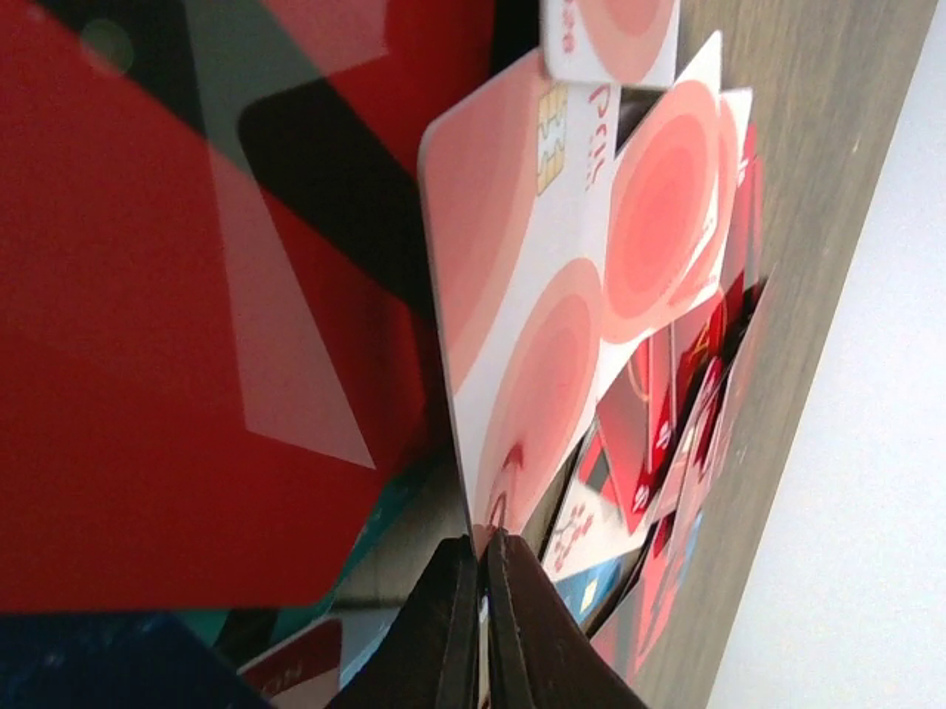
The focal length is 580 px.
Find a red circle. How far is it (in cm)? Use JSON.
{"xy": [547, 383], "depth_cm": 10.0}
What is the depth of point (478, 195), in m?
0.066
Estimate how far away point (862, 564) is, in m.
0.577
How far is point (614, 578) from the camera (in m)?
0.198
